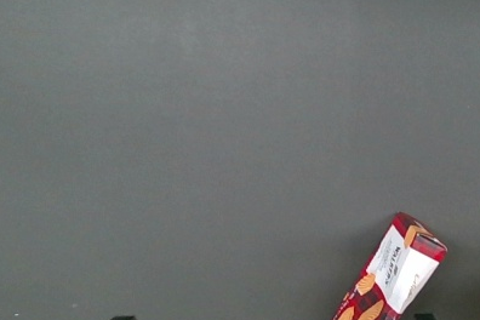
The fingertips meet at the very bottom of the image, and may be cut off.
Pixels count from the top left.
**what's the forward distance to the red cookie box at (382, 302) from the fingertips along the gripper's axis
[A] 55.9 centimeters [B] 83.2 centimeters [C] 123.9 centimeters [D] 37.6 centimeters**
D

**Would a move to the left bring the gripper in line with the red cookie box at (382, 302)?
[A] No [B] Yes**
A

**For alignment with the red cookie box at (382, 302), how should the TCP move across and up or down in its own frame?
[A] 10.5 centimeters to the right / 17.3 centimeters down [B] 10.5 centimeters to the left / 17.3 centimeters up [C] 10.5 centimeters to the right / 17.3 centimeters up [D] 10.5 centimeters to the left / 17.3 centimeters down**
A

